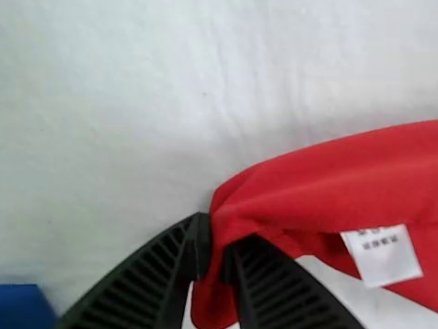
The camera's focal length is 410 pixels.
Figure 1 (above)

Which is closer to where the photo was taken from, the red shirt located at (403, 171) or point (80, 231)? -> the red shirt located at (403, 171)
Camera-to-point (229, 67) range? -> 0.134 metres
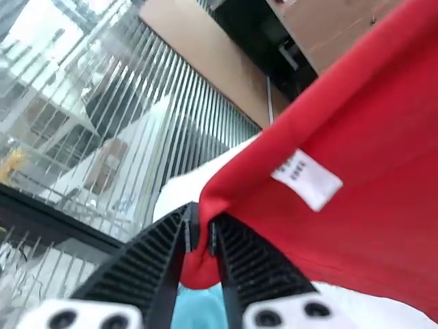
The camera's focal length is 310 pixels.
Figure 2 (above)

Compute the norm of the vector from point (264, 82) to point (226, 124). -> 0.782 metres
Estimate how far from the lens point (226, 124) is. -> 1.455 metres
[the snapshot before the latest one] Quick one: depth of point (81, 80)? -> 0.143 metres
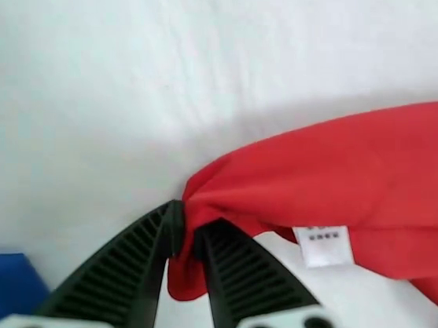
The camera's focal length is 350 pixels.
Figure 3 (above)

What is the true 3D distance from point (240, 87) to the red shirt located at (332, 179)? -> 0.046 metres
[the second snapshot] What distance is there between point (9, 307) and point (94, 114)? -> 0.551 metres
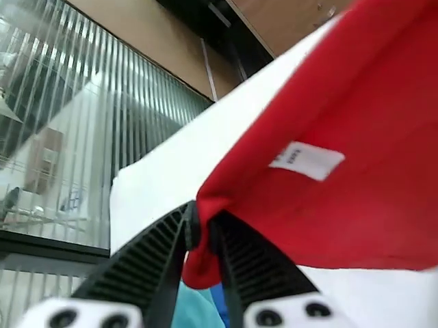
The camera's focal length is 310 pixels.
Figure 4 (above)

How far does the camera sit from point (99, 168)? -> 0.861 metres
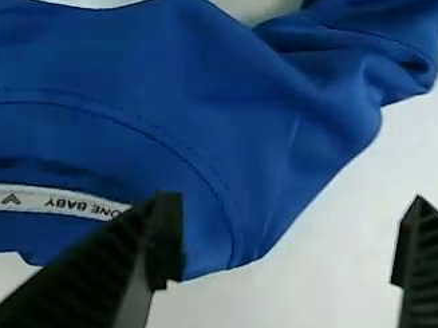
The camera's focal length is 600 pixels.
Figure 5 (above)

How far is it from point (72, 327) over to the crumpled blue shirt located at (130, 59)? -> 0.107 metres
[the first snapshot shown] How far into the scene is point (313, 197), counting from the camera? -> 0.122 metres
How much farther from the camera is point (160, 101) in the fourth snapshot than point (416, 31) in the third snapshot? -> 1.196 metres
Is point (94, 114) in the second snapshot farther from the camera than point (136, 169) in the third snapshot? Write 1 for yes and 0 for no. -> 1
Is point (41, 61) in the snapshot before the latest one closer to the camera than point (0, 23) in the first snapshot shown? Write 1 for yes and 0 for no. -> 0
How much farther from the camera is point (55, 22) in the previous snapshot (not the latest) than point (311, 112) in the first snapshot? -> 0.973 metres
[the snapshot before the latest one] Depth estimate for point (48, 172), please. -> 0.758 metres
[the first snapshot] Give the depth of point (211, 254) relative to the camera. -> 0.128 metres
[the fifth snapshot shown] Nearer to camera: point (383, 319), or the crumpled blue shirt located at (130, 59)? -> the crumpled blue shirt located at (130, 59)
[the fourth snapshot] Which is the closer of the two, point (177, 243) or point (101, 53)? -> point (177, 243)
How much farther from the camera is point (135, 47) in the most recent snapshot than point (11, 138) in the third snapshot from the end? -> 0.044 metres
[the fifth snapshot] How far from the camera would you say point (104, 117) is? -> 0.186 metres
